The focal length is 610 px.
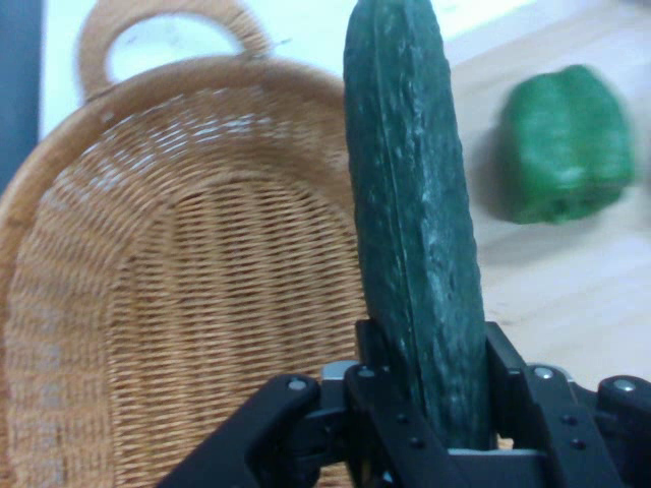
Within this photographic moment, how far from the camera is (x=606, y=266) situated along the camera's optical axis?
36.6 cm

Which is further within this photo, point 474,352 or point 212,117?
point 212,117

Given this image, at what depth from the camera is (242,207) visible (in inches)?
15.40

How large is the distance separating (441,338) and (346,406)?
31 mm

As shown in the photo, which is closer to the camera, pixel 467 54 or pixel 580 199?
pixel 580 199

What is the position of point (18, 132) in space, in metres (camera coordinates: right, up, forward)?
(-0.210, 0.076, 0.425)

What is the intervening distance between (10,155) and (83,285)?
115 mm

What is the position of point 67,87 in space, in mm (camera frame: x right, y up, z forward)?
(-181, 109, 434)

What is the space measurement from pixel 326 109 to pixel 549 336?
185 mm

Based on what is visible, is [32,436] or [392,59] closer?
[392,59]

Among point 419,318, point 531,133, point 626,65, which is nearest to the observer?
point 419,318

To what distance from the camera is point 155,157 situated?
1.269 feet

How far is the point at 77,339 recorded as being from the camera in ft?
1.22

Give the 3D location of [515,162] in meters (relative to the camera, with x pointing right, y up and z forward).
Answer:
(0.102, 0.044, 0.333)

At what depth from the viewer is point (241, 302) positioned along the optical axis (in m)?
0.38

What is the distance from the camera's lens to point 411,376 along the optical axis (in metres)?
0.15

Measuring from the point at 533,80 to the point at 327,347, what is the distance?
0.19 metres

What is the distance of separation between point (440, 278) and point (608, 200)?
23.4 centimetres

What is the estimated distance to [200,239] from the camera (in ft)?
1.28

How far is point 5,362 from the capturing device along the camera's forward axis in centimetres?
33.6

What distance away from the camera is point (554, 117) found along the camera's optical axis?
329 mm

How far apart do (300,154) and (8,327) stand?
193mm

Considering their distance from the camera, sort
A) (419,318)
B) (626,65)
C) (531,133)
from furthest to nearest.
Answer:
(626,65), (531,133), (419,318)
